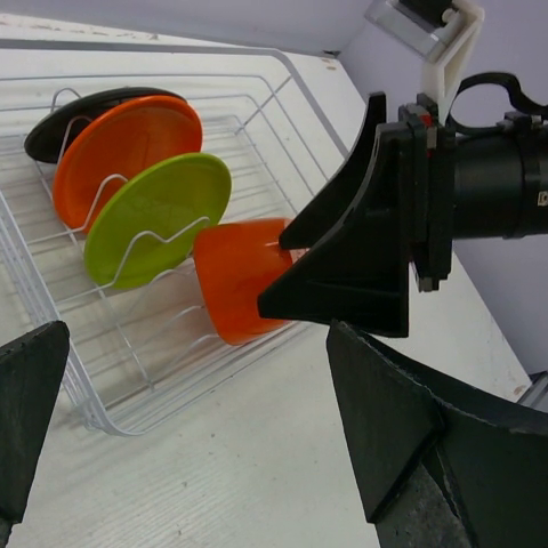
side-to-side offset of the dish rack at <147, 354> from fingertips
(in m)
left by 0.055 metres
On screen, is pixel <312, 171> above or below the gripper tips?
above
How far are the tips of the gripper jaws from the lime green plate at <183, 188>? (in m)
0.236 metres
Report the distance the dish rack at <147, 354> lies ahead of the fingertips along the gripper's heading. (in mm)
140 millimetres
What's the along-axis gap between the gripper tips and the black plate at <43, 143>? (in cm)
24.4 centimetres
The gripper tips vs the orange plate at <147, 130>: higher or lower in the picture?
lower
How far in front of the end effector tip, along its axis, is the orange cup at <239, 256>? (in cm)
17.2 centimetres
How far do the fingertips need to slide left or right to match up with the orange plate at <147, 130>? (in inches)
left by 1.9 inches
